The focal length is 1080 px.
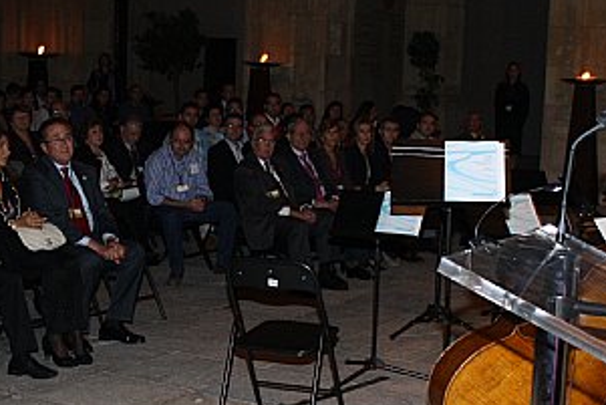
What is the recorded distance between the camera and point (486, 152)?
6039 mm

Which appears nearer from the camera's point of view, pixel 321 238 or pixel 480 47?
pixel 321 238

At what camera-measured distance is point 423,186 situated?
21.2 ft

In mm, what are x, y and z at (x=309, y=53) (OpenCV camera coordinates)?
(97, -2287, 16691)

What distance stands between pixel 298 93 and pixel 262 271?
37.5ft

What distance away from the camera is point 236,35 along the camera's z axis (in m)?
25.2

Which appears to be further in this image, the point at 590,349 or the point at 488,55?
the point at 488,55

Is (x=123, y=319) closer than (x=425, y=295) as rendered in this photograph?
Yes

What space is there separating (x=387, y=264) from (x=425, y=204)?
13.1ft

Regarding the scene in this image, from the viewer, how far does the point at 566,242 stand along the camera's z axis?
9.37 feet

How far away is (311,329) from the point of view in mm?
5659

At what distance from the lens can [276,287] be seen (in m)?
5.50

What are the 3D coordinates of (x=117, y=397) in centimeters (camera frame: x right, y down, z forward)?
(-104, 110, 612)

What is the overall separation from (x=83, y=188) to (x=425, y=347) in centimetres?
262

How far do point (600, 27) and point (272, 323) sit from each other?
9.64 m

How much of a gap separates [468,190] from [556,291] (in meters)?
3.60

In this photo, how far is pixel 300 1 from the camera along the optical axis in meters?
16.6

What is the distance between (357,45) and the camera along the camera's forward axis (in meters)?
24.2

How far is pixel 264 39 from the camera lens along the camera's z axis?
16908 mm

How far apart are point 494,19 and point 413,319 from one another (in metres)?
16.8

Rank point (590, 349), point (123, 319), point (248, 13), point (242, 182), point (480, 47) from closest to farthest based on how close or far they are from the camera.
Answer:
point (590, 349)
point (123, 319)
point (242, 182)
point (248, 13)
point (480, 47)

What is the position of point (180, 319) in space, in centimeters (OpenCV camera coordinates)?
(-91, 87, 807)

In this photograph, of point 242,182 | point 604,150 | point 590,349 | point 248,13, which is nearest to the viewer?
point 590,349
